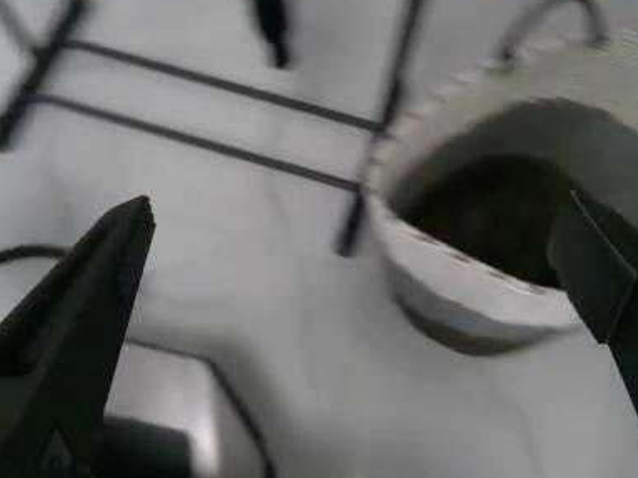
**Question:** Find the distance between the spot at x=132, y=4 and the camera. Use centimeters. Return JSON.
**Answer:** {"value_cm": 118.6}

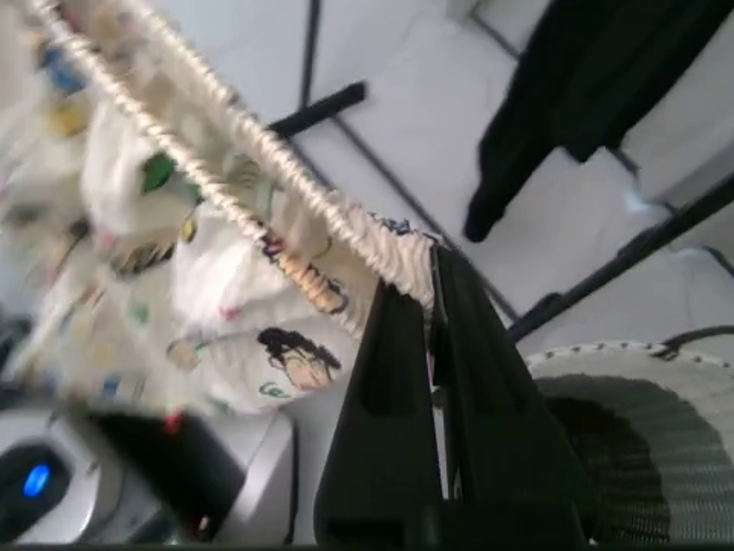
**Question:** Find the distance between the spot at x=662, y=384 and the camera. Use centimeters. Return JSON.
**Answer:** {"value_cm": 76.9}

